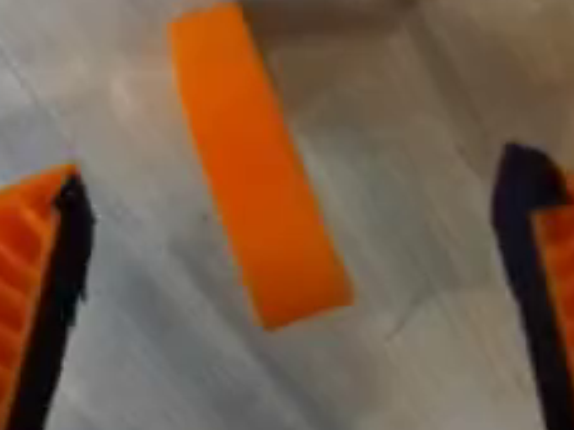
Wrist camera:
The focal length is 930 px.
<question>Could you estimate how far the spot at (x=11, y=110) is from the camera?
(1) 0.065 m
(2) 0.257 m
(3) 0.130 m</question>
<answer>(2) 0.257 m</answer>
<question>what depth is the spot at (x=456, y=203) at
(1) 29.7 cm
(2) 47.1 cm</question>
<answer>(1) 29.7 cm</answer>
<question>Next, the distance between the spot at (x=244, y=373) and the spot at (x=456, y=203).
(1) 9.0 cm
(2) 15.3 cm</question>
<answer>(1) 9.0 cm</answer>
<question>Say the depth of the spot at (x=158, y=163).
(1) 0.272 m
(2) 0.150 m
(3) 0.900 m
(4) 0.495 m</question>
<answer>(1) 0.272 m</answer>
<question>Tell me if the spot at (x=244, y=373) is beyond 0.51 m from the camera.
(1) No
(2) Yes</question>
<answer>(1) No</answer>
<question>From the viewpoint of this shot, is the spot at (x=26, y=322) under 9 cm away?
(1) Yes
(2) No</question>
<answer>(2) No</answer>
